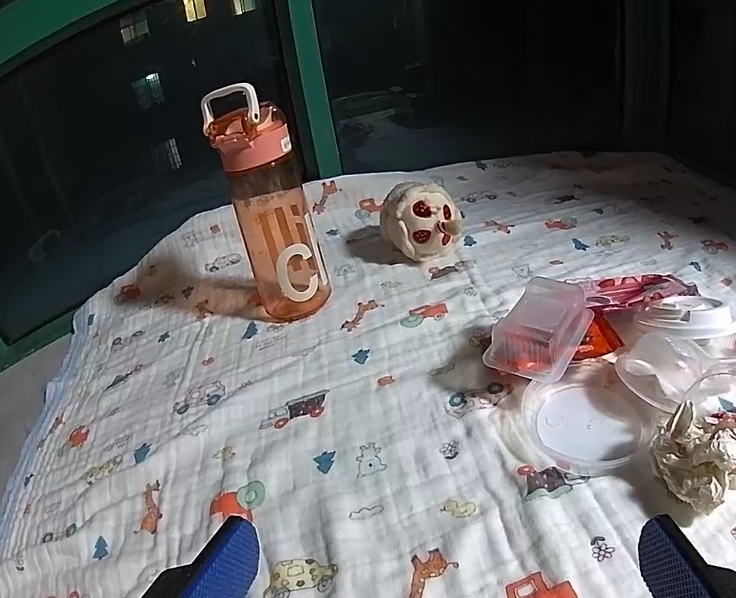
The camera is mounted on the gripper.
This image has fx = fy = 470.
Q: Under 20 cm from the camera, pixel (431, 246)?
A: No
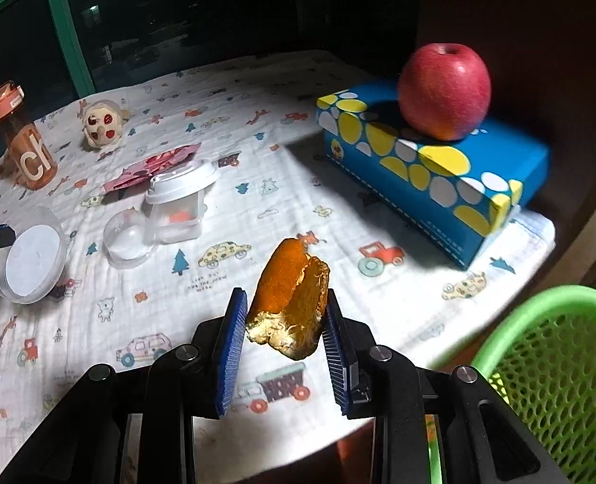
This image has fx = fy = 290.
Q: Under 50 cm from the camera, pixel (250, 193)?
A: Yes
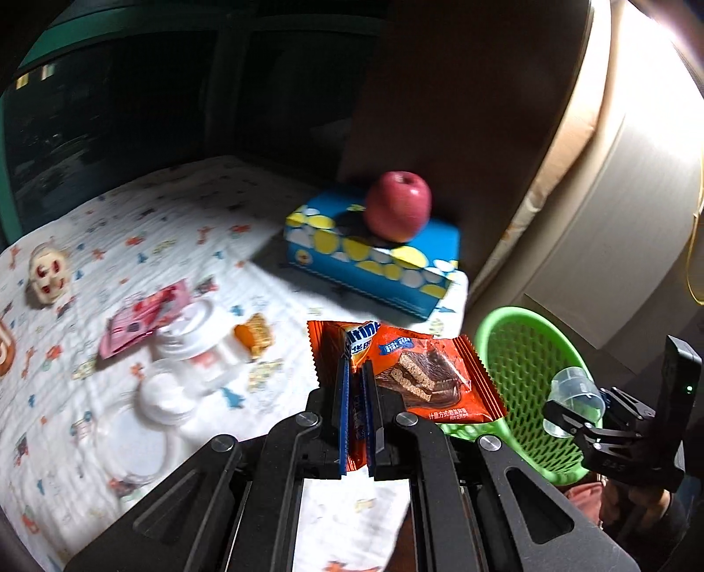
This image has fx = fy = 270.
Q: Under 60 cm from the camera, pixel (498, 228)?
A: Yes
